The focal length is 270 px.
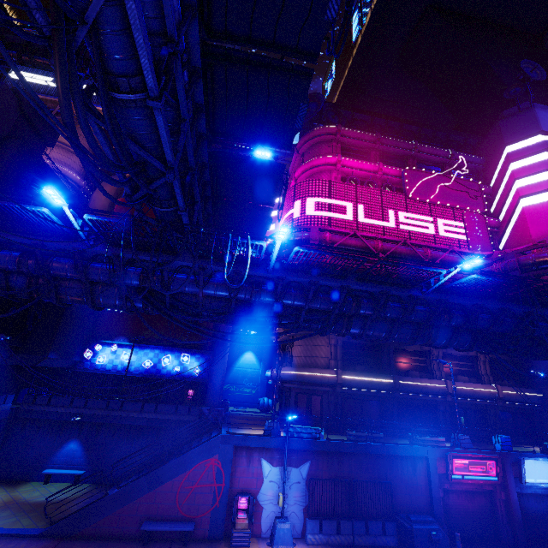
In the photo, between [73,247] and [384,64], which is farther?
[384,64]

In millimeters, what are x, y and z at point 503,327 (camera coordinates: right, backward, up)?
(12180, -14570, -2846)

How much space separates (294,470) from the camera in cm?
1573

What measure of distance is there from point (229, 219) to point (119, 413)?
16704mm

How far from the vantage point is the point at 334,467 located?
16109 millimetres

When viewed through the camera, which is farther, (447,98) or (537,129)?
(447,98)

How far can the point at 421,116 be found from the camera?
63844 millimetres

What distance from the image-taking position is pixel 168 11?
691 centimetres

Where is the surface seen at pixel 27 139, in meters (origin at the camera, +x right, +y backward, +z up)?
(-20.13, -22.41, 11.03)

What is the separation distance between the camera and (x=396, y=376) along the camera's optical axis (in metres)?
23.6

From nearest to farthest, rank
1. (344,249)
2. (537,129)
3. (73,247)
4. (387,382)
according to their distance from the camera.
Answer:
(73,247), (344,249), (387,382), (537,129)

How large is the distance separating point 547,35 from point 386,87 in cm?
2475

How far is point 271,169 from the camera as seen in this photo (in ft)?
51.8

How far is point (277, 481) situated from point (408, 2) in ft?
225

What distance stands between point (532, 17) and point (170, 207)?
71188 mm

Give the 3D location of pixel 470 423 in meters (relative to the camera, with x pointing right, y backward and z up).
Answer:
(17.66, -24.62, -13.43)

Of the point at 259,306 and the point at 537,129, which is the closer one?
the point at 259,306

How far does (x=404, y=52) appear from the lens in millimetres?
51781

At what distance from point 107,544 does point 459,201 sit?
39.8 meters

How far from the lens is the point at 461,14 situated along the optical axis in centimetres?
4616

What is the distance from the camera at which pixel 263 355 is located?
35656mm

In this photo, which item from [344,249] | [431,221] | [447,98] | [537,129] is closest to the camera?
[344,249]

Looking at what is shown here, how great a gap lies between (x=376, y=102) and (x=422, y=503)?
70676mm
